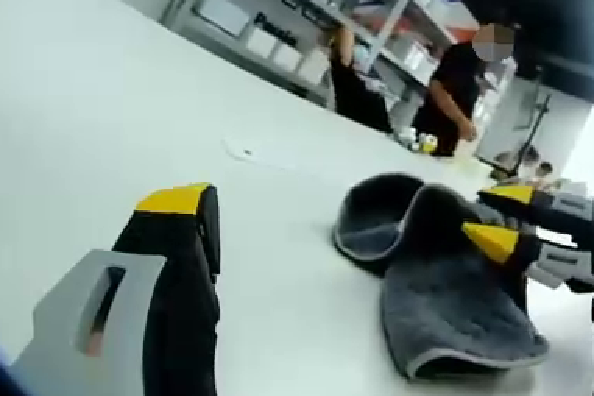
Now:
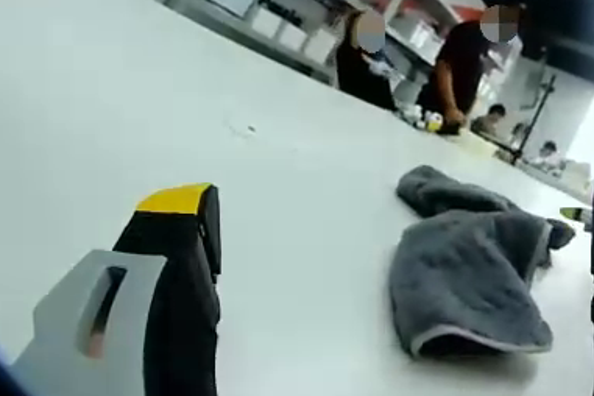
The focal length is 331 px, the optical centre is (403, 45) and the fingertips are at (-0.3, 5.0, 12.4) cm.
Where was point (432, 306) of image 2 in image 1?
[425, 331]
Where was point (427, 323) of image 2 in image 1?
[422, 347]
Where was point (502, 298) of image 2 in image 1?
[494, 321]
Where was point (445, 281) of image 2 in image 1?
[436, 306]
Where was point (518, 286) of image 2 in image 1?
[509, 307]
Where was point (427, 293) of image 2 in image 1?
[419, 319]
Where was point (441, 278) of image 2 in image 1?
[433, 303]
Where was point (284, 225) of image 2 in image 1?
[281, 247]
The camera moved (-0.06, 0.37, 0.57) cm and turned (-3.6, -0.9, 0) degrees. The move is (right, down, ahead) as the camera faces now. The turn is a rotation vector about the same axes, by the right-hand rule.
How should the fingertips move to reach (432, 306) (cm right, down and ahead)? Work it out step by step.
Match in image 1: (425, 331)
Lens distortion: too large to triangulate
Depth ≈ 16.3 cm
Right of the camera ≈ 1.9 cm
Down from the camera ≈ 16.9 cm
From the fingertips = (right, down, depth) - fingertips = (1.9, 16.9, 16.3) - (-0.3, 5.0, 12.4) = (2.2, 11.9, 3.9) cm
Would the fingertips close on that exact spot? no
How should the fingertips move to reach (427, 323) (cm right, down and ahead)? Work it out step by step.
Match in image 1: (422, 347)
Lens distortion: too large to triangulate
Depth ≈ 15.2 cm
Right of the camera ≈ 1.5 cm
Down from the camera ≈ 17.4 cm
From the fingertips = (right, down, depth) - fingertips = (1.5, 17.4, 15.2) - (-0.3, 5.0, 12.4) = (1.8, 12.4, 2.8) cm
Would the fingertips close on that exact spot? no
